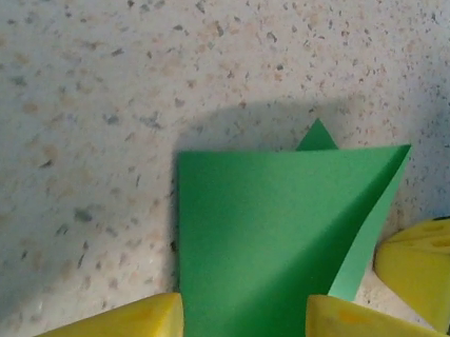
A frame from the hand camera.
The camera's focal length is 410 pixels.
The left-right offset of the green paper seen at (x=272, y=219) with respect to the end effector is 0.3 in to the right.
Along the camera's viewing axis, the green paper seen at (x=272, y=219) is 5.0 in out.
